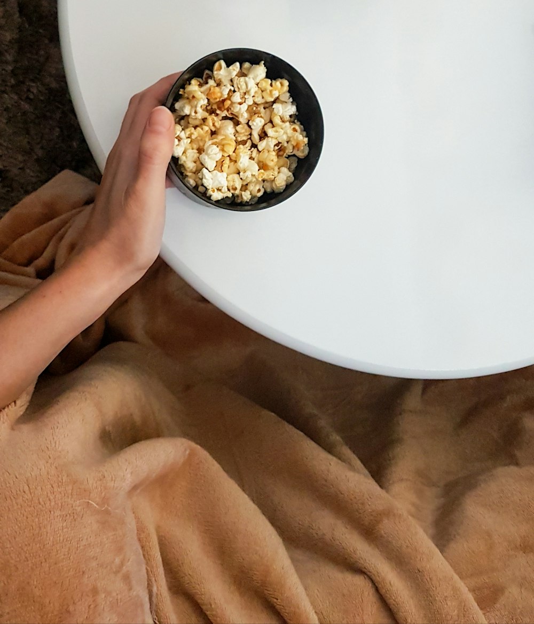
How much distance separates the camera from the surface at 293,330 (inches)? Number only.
30.0
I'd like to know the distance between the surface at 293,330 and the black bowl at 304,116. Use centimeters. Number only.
18.4
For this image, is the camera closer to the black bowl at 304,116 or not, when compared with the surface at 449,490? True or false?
true
